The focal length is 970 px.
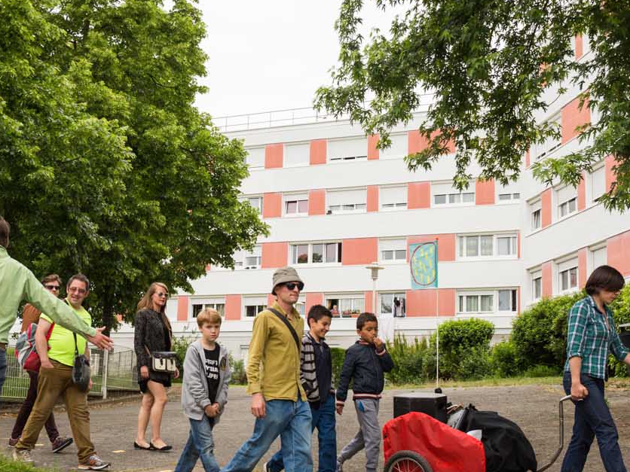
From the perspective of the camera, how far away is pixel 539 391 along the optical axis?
20.1m

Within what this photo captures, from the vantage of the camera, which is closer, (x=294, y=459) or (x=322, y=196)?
(x=294, y=459)

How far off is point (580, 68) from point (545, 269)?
83.1 feet

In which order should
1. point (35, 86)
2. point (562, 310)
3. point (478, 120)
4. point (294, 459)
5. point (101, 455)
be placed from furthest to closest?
1. point (562, 310)
2. point (35, 86)
3. point (478, 120)
4. point (101, 455)
5. point (294, 459)

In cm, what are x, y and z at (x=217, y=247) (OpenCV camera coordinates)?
(-288, 34, 2837)

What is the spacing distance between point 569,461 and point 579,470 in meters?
0.13

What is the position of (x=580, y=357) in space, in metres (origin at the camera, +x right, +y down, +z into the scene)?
(2.20, 1.01, 8.07)

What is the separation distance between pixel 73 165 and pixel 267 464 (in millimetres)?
12187

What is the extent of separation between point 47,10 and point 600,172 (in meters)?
19.3

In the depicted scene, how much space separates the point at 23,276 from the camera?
7106 millimetres

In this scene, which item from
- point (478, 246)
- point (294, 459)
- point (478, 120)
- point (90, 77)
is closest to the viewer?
point (294, 459)

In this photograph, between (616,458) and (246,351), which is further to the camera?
(246,351)

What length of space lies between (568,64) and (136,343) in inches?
275

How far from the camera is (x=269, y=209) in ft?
171

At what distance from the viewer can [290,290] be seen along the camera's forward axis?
7353 millimetres

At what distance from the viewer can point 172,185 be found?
26.5 meters

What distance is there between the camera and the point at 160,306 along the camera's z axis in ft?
35.9

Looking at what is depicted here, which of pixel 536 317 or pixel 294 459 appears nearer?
pixel 294 459

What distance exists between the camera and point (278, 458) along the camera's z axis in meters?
8.61

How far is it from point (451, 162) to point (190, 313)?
1702 cm

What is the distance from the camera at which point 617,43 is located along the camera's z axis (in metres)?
13.1

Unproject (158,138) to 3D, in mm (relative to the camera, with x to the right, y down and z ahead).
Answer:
(-4133, -2565, 25428)

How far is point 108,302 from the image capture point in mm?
25860
